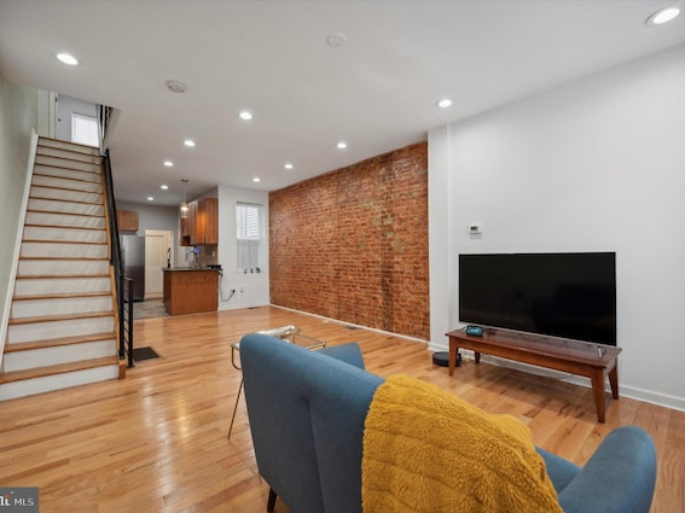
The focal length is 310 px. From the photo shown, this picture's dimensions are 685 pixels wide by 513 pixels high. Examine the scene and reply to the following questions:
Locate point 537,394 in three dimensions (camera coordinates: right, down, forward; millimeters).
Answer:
(1684, 1192, 2710)

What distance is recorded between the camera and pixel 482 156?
3478 millimetres

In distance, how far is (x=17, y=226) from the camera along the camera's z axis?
3.59 metres

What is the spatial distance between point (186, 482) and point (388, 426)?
62.5 inches

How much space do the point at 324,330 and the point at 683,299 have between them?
13.3 ft

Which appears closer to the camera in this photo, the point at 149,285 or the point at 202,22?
the point at 202,22

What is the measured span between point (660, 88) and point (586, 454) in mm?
2779

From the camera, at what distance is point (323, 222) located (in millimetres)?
6023

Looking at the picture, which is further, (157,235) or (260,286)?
(157,235)

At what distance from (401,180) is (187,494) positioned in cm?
414

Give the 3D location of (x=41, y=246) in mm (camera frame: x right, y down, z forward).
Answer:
(-3605, -118, 3731)

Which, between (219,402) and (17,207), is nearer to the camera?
(219,402)

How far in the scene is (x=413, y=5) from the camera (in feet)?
6.50

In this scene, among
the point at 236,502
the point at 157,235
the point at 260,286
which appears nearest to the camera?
the point at 236,502

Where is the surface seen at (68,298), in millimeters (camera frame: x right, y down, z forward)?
(-3004, 461, 3410)

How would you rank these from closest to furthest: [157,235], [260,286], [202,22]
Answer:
[202,22]
[260,286]
[157,235]

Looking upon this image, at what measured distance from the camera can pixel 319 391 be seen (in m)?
0.90

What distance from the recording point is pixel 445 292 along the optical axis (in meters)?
3.75

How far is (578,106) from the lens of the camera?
9.32ft

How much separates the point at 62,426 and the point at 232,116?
3198 millimetres

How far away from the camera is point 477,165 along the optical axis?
3523 millimetres

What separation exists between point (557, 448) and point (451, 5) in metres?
2.87

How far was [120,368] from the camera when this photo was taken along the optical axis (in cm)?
301
